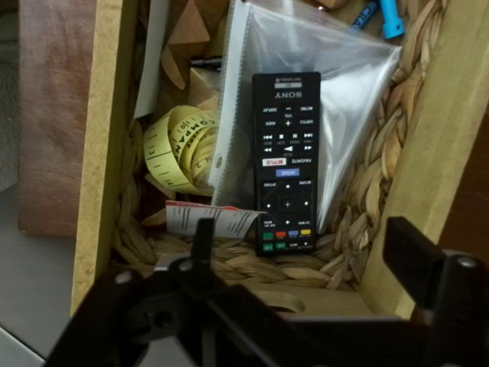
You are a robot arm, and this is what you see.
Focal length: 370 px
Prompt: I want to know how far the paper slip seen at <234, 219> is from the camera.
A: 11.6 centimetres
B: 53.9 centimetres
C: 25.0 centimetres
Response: C: 25.0 centimetres

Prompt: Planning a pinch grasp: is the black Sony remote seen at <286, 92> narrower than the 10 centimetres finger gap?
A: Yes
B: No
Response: A: Yes

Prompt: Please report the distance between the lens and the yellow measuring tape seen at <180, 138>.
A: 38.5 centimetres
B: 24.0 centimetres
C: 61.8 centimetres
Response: B: 24.0 centimetres

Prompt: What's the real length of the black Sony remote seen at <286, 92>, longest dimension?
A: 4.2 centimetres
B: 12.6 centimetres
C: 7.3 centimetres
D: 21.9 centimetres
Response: B: 12.6 centimetres

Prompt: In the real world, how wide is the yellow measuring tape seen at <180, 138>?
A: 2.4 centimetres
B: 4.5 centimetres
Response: B: 4.5 centimetres

